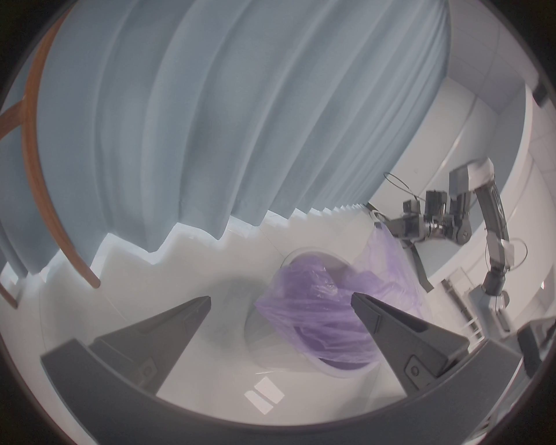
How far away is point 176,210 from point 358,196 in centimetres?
163.0

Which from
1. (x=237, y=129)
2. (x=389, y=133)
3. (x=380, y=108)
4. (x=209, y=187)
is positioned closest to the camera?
(x=237, y=129)

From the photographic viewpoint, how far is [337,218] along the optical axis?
1117 mm

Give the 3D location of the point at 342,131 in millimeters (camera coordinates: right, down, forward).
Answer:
(248, -349, 493)

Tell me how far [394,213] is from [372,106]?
77.15 inches

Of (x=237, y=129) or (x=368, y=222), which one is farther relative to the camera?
(x=368, y=222)

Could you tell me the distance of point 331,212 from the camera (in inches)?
46.04

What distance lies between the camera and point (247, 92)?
0.238 m

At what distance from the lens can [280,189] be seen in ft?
2.130

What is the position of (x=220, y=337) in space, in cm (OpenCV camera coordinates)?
(-13.3, 26.3, 28.0)

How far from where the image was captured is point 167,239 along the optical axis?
387 mm

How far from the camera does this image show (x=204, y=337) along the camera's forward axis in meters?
0.263

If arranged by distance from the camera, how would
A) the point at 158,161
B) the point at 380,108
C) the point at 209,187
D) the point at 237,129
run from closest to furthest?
the point at 158,161 < the point at 237,129 < the point at 209,187 < the point at 380,108

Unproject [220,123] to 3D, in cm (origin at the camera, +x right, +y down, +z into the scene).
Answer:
(-12.3, -21.4, 27.5)

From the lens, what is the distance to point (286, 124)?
0.371 meters

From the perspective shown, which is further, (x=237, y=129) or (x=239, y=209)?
(x=239, y=209)

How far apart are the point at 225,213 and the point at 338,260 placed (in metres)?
0.317

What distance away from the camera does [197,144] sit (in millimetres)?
298

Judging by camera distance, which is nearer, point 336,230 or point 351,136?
point 351,136

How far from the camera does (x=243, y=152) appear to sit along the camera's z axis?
1.015 ft

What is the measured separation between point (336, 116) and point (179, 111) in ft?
1.684

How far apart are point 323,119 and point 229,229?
0.541 m

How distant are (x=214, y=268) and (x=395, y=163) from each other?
2.342 m
